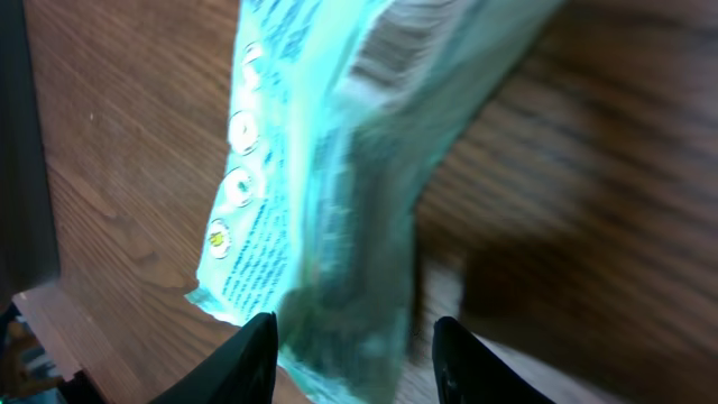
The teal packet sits 6.4 cm from the gripper's fingertips.
